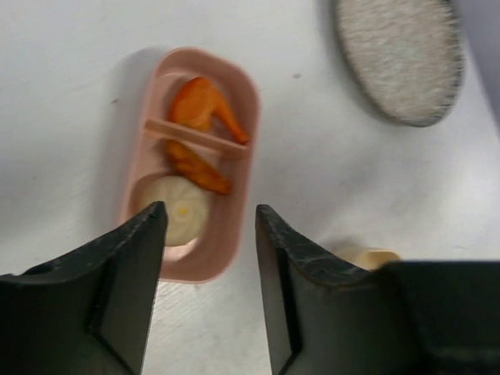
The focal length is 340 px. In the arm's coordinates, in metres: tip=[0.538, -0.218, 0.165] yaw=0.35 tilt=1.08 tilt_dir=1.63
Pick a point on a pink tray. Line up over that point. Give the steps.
Pink tray: pixel (196, 262)
Going straight down, the gripper lands at: (131, 213)
Error right in the picture ≈ 0.055 m
Error up in the picture ≈ -0.042 m
Picture right, in the arm's axes = (cos(yaw), sin(yaw)) = (cos(0.35), sin(0.35)) = (0.939, 0.343)
Picture up, in the arm's axes = (-sin(yaw), cos(yaw)) = (-0.343, 0.939)
Move = error right × picture right + error up × picture up = 0.055 × (0.939, 0.343) + (-0.042) × (-0.343, 0.939) = (0.066, -0.021) m
New position = tip + move = (0.538, -0.218) + (0.066, -0.021) = (0.604, -0.239) m
Length of the move = √(0.066² + (-0.021)²) = 0.069 m
Lined up already (within 0.02 m)? 0.069 ≥ 0.02, so no
